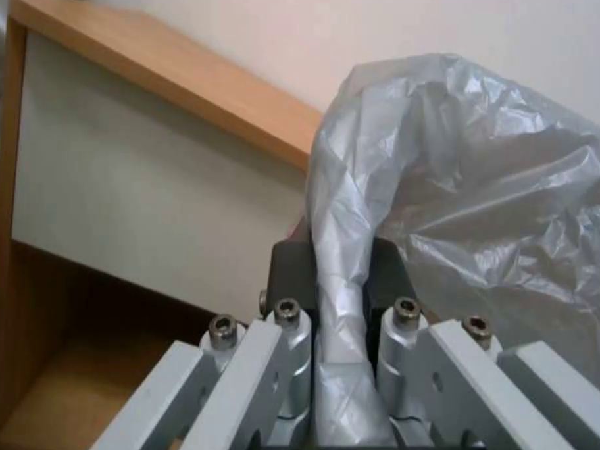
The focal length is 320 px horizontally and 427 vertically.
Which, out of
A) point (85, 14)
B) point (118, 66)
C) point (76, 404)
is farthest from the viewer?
point (76, 404)

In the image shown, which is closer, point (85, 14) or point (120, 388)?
point (85, 14)

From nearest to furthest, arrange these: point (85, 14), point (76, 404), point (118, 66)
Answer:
1. point (118, 66)
2. point (85, 14)
3. point (76, 404)

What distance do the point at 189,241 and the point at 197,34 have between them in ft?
1.16

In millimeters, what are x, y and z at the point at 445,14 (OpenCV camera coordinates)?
(266, -289, 588)

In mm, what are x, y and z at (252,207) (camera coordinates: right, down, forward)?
(-45, -12, 305)

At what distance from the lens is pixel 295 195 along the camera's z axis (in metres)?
0.31

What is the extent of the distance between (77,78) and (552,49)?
2.601 feet

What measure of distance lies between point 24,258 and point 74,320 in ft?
0.70

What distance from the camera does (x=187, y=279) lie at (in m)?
0.32

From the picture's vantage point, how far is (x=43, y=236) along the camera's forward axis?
289mm

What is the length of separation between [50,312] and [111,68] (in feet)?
1.00

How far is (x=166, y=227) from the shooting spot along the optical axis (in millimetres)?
300

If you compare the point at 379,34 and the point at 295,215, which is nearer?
the point at 295,215

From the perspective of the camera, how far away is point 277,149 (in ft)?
0.90

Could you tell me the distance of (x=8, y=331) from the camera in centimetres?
33.0

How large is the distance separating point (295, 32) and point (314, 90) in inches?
3.22

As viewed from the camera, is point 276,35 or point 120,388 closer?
point 120,388

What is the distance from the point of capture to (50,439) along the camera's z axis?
0.39m

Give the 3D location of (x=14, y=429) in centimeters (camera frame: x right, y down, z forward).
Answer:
(-34.3, 18.5, 38.0)

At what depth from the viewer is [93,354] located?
0.49 metres

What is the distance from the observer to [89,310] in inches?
21.27

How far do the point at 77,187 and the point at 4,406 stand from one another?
25.0 centimetres
